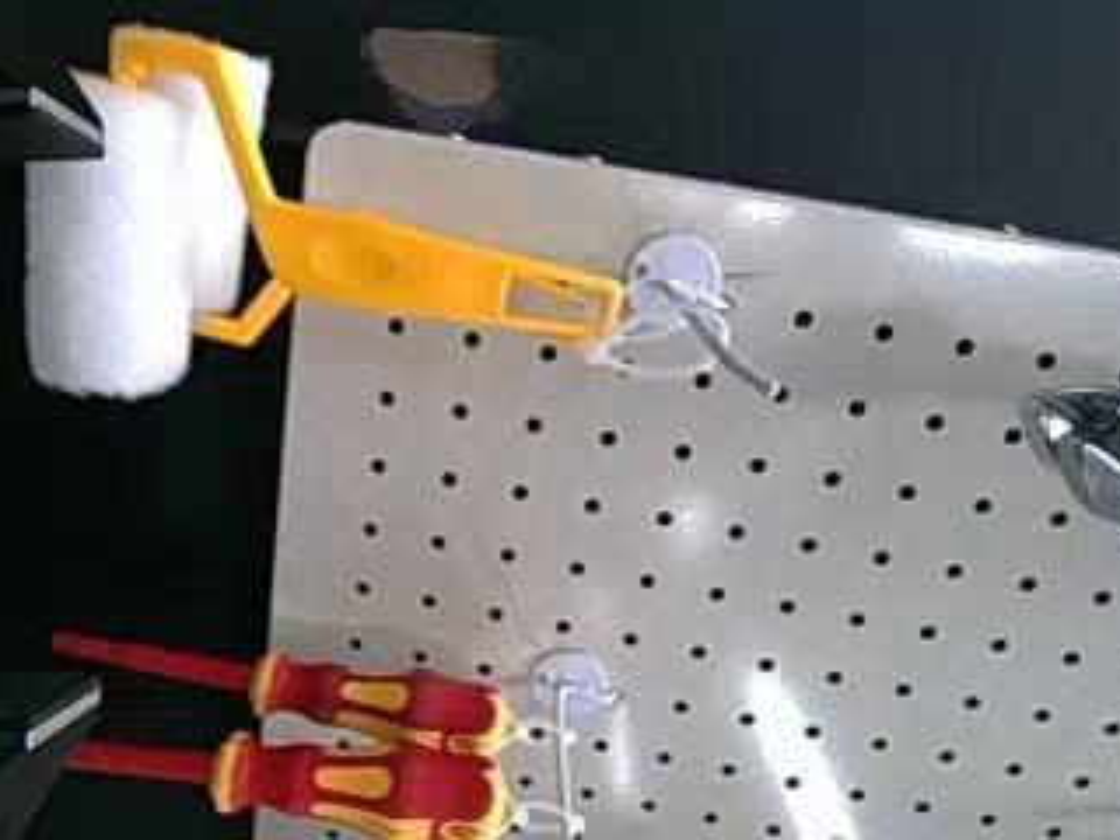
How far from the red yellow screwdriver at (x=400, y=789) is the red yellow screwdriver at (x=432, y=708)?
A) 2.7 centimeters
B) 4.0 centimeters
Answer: B
